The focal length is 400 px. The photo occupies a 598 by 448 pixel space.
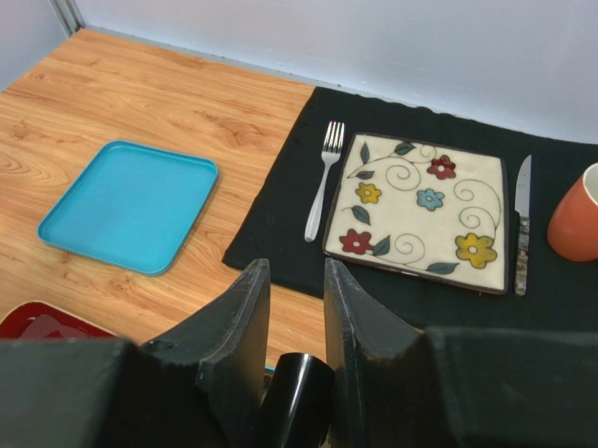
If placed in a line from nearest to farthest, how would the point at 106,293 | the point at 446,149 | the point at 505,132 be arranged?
the point at 106,293, the point at 446,149, the point at 505,132

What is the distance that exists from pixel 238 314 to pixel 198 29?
75.3 centimetres

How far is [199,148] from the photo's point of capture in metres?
0.596

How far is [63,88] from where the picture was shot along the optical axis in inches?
26.62

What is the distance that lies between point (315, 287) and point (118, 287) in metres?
0.232

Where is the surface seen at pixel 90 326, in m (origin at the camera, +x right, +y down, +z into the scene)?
(-0.226, 0.111, 0.429)

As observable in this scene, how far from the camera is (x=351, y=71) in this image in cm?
66.7

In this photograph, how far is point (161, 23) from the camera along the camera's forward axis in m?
0.746

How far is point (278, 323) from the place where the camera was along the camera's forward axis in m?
0.445

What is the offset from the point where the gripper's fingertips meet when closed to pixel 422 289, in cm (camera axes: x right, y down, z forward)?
(14.1, 5.7, 30.4)

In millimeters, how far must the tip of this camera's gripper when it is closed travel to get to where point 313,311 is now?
314

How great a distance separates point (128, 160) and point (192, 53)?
0.285m

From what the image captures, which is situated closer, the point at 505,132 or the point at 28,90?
the point at 505,132

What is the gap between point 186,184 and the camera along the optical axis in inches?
21.69

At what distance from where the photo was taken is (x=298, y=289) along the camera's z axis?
46.2 cm

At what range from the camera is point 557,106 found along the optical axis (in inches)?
22.73

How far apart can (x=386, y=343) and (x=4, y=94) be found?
2.705ft

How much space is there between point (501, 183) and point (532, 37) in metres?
0.194

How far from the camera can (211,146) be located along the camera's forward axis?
597 millimetres

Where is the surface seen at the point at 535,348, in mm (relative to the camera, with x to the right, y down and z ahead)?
(19, 10, 33)

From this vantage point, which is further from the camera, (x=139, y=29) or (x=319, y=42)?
(x=139, y=29)

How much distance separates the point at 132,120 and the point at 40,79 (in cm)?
21.6

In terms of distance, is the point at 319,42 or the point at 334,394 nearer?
the point at 334,394

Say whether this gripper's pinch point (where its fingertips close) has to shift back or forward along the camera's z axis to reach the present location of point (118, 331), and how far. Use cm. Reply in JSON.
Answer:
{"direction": "forward", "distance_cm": 29.0}

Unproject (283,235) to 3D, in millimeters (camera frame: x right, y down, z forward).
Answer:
(-19, 14, 498)

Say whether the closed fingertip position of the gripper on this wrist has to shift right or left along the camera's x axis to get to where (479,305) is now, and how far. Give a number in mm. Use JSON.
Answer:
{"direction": "right", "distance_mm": 202}

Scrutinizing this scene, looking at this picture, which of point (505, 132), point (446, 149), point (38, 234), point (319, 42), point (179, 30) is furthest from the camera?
point (179, 30)
